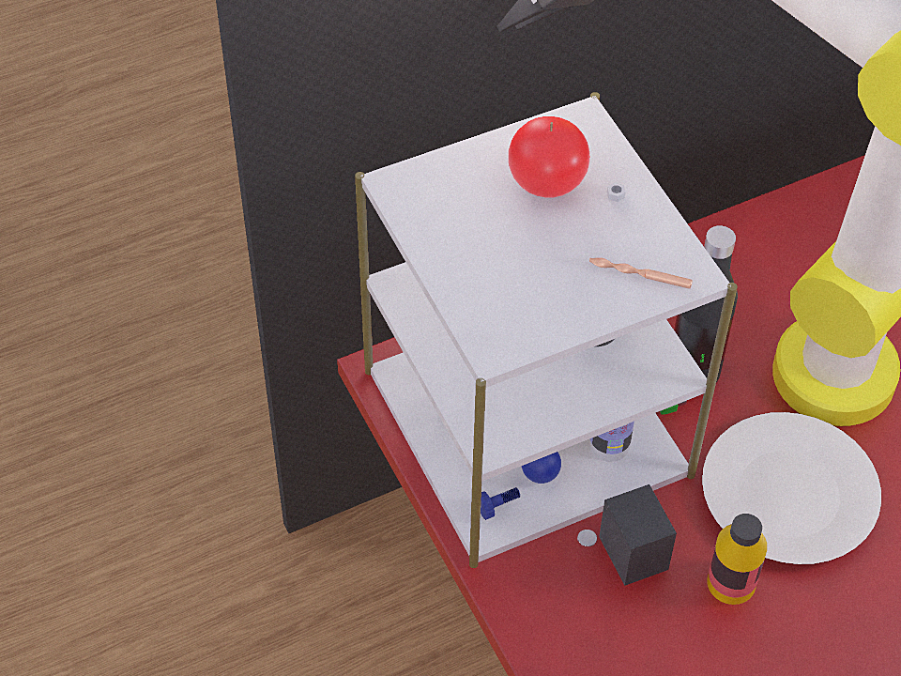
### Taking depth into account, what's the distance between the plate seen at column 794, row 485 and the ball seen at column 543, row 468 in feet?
0.9

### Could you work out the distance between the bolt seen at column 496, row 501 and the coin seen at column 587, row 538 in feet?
0.3

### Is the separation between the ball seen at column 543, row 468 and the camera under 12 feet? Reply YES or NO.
YES.

